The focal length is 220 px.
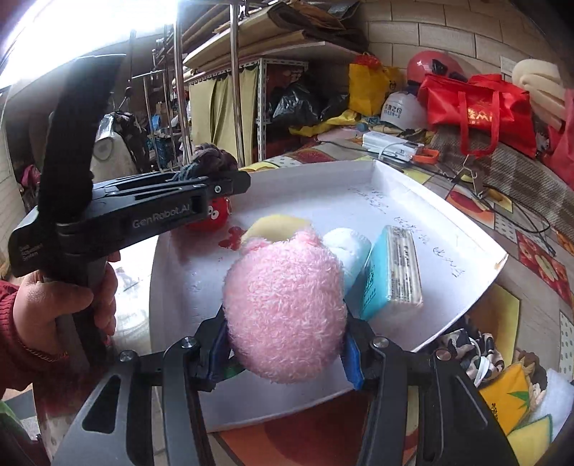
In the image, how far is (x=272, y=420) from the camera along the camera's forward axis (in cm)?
10.1

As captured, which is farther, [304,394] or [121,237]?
[304,394]

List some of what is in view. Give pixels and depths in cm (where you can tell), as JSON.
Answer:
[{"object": "fluffy pink plush toy", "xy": [285, 305], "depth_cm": 8.4}, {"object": "blue tissue pack", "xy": [391, 269], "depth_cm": 12.1}, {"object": "leopard-print scrunchie", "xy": [474, 350]}]

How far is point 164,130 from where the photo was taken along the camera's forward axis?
2.648 metres

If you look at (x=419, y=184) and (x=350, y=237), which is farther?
(x=419, y=184)

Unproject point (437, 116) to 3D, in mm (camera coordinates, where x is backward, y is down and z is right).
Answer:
(-457, -376, 454)

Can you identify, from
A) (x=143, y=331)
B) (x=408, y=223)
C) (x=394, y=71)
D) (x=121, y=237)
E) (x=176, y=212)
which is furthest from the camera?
(x=394, y=71)

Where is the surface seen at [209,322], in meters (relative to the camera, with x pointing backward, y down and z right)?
(-0.092, 0.036, -0.034)

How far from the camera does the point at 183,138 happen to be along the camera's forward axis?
0.696 meters

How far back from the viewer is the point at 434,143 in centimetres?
52.3

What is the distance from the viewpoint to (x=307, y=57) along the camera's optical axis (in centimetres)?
77.6

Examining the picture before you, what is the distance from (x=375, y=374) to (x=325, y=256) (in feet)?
0.185

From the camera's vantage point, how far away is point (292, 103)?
84.2cm

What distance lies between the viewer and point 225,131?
1207 mm

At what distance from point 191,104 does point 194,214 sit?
188.2 cm

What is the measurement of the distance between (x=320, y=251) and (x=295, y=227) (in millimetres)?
94

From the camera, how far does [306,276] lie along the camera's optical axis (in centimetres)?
9.1

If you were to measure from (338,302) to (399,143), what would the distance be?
19.90 inches
